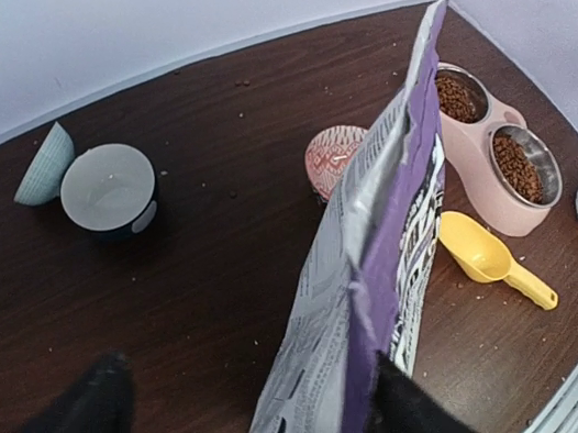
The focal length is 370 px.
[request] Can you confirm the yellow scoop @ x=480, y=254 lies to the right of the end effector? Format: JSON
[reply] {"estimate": true}
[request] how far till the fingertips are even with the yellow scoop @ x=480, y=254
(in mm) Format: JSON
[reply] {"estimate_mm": 244}
